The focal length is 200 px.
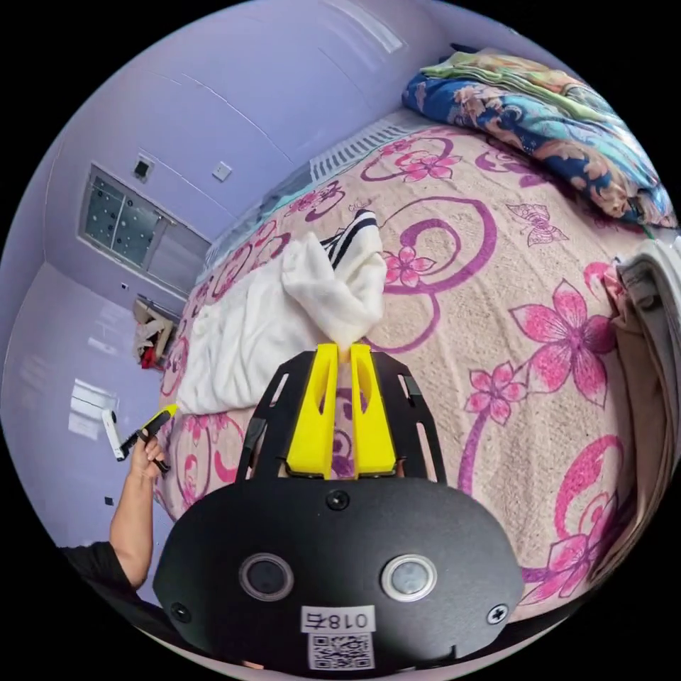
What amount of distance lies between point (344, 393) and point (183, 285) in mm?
2276

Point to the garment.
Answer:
(284, 318)

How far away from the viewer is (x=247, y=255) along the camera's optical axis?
24.53 inches

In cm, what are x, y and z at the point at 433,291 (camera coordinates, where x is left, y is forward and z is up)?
(-10.5, 21.9, 6.7)

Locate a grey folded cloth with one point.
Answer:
(653, 340)

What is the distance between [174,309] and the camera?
1.807 m

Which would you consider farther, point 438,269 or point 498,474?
point 438,269

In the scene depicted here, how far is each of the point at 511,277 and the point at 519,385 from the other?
0.398ft

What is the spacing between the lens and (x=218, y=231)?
1228mm

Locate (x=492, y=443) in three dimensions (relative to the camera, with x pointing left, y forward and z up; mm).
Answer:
(-129, 135, -83)

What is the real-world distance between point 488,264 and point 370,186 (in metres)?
0.360

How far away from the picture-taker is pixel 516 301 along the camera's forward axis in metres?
0.163

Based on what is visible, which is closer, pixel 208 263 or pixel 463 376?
pixel 463 376

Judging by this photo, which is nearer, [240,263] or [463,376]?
[463,376]

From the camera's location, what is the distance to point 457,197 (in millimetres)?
245

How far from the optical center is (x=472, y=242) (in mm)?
211

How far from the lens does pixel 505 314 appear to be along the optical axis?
6.53 inches

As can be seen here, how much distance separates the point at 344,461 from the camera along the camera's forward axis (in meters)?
0.202

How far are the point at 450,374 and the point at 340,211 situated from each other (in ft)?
1.370
